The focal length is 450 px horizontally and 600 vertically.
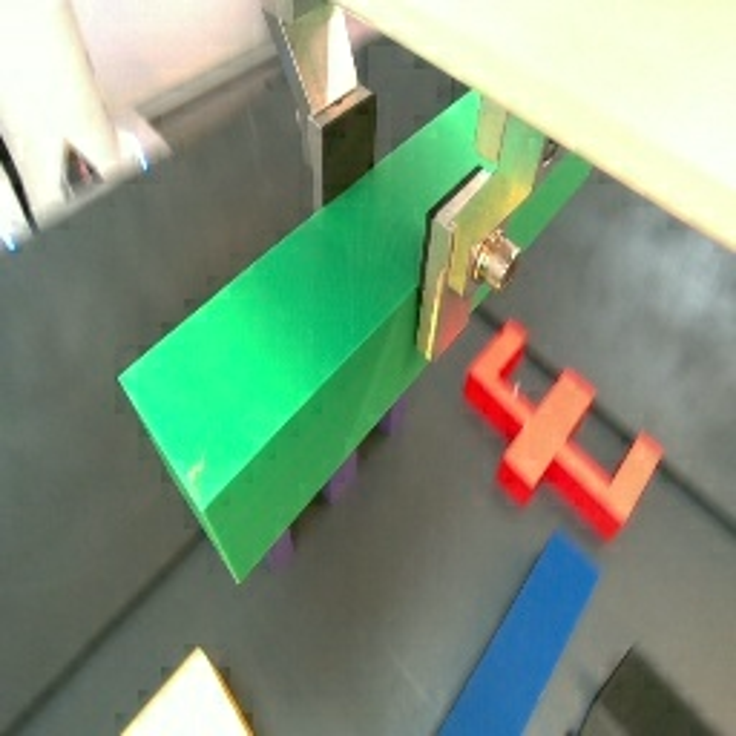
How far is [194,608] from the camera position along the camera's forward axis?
0.341 m

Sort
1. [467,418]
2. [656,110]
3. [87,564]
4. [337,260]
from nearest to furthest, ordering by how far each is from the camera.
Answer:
[656,110]
[337,260]
[87,564]
[467,418]

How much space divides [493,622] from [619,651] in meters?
0.093

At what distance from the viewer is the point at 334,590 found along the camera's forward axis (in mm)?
348

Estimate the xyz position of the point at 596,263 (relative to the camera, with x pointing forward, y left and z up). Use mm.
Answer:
(420, -223, 76)

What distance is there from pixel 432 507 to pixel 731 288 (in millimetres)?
280

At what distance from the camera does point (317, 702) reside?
0.312m

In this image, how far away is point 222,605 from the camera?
0.342 metres

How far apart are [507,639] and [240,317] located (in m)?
0.257

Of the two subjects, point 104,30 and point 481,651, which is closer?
point 481,651

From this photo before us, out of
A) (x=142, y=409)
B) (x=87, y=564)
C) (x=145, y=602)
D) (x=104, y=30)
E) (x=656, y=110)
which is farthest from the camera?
(x=104, y=30)

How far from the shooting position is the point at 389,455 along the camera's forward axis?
40.7 cm

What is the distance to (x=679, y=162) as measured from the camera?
54 millimetres

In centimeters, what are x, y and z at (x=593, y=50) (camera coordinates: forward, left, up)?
(6.1, -3.2, 3.3)

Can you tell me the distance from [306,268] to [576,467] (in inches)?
12.25

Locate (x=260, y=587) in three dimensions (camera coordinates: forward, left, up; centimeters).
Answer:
(34.9, 7.7, -12.6)

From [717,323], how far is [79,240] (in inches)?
19.81

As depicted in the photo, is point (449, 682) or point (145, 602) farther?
point (145, 602)

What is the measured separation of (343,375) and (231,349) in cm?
3.3

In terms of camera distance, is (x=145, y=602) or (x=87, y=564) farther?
(x=145, y=602)

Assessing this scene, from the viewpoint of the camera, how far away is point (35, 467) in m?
0.300

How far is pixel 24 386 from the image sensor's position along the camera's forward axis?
29.6cm

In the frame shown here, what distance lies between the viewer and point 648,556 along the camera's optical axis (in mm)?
366
